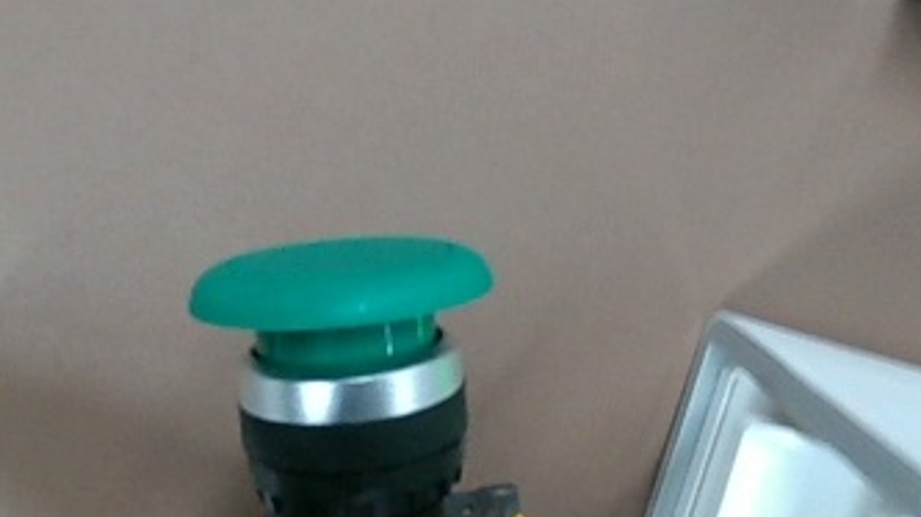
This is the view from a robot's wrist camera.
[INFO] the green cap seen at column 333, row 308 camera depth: 13.5 centimetres.
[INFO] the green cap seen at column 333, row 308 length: 3.7 centimetres.
